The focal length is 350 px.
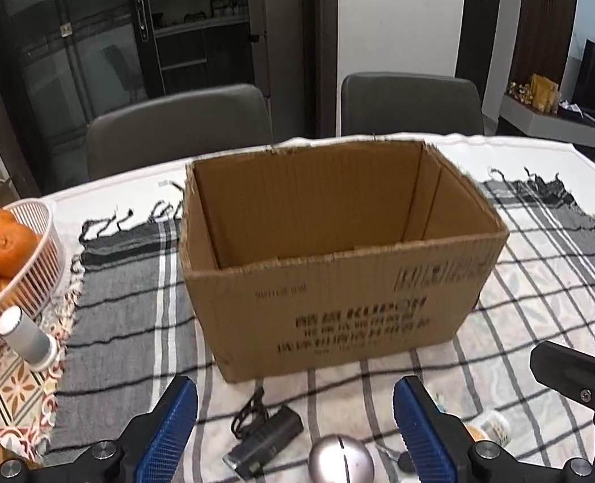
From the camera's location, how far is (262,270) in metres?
0.20

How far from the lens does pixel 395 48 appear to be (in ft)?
4.33

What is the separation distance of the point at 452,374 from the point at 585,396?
228 mm

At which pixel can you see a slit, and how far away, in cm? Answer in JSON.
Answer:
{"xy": [347, 477], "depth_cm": 21.0}

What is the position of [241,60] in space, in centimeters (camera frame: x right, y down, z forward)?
(-50.9, -173.1, 295.5)

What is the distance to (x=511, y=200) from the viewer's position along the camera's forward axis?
521mm

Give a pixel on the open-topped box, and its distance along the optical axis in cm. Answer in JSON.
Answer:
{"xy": [345, 270], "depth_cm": 21.3}

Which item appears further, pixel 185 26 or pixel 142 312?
pixel 185 26

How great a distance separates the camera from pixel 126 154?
0.62 meters

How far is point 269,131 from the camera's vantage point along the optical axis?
65.1 cm

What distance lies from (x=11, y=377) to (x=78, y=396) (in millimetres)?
123

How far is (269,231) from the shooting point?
37.0 centimetres

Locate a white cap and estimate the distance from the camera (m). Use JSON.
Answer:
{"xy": [27, 335], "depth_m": 0.283}

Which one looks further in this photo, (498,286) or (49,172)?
(49,172)

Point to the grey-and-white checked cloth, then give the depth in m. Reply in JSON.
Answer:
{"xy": [543, 270], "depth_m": 0.400}

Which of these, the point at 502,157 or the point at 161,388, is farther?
the point at 502,157

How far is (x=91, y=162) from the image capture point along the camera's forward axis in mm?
601

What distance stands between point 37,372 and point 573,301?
68.3 cm

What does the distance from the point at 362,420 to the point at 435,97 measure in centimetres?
72.6

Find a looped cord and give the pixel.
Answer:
(253,411)

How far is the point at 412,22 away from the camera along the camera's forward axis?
124.2 centimetres

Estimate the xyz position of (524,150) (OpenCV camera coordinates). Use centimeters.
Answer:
(53.7, -23.7, 68.8)
